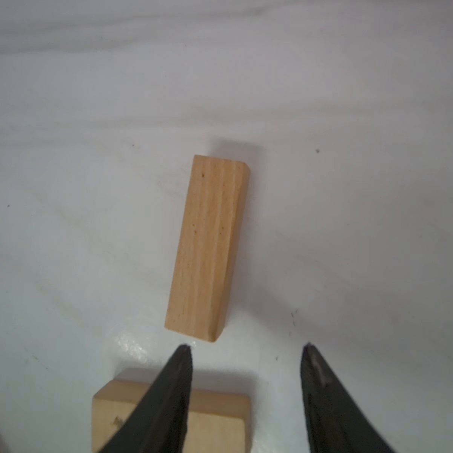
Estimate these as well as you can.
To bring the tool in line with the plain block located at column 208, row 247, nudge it left.
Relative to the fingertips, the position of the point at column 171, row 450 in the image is lower.
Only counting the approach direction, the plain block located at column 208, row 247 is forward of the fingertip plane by 1.3 in.
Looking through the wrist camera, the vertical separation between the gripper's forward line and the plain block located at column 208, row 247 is 1.0 in up.
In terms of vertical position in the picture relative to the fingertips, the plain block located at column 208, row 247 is further up.
